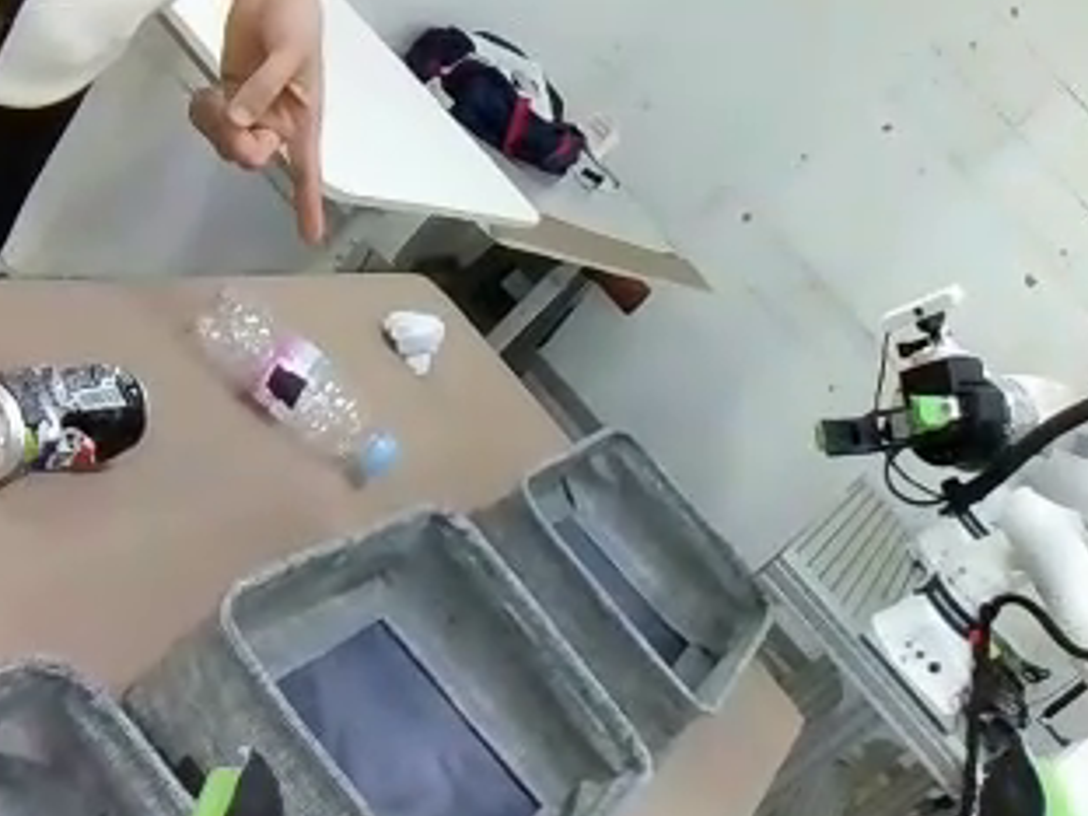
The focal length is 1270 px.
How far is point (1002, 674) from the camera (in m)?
2.327
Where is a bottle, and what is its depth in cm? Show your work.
Pixel: (264, 362)
Opposite edges: (206, 315), (396, 458)
Size in pixels = √((396 − 206)² + (458 − 315)²) = 238 px
Real size ≈ 17.7 cm
Distance from the camera = focal length × real size / size in pixels = 1270 × 17.7 / 238 = 94.4 cm
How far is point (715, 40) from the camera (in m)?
3.793
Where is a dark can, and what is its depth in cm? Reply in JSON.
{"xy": [47, 418], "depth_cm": 64.1}
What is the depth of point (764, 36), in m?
3.735
